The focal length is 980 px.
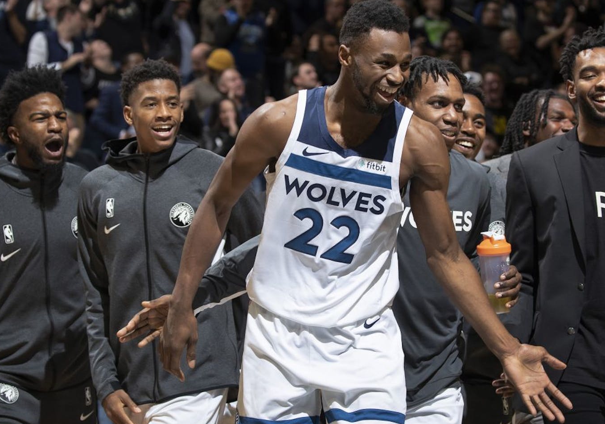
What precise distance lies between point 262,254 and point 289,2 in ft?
39.2

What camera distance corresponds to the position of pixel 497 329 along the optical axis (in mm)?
3720

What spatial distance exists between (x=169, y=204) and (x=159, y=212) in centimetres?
6

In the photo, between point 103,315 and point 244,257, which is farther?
point 103,315

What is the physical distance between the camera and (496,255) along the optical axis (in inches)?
171

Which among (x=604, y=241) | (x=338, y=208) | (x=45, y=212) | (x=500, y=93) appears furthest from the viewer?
(x=500, y=93)

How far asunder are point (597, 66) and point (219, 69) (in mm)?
7683

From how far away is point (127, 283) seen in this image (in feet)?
15.5

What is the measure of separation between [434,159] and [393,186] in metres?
0.19

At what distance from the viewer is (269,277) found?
3743 millimetres

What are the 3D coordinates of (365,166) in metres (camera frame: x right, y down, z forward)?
(0.24, -0.17, 3.65)

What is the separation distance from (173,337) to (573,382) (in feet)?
6.21

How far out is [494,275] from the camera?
14.4ft

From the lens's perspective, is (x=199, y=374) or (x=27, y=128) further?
(x=27, y=128)

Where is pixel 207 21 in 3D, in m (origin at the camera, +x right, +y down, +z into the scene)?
(-1.35, -2.71, 13.97)

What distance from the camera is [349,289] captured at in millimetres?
3651

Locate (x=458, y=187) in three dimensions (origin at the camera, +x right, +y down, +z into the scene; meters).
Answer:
(0.76, -0.12, 4.79)

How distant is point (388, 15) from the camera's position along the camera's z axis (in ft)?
11.9

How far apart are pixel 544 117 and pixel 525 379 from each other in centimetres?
299

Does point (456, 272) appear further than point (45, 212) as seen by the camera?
No

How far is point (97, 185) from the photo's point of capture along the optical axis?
4.95 m

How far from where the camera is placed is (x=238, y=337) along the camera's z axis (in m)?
5.06

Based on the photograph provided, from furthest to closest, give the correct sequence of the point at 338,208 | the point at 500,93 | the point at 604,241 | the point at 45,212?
the point at 500,93
the point at 45,212
the point at 604,241
the point at 338,208
